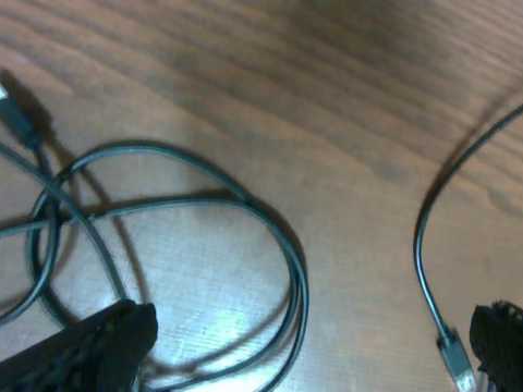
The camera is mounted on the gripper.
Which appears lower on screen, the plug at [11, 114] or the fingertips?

the fingertips

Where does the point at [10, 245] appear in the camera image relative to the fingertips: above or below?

above

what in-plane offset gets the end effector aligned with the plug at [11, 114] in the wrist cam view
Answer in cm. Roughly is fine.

left: 14 / up: 4

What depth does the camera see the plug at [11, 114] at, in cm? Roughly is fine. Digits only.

16

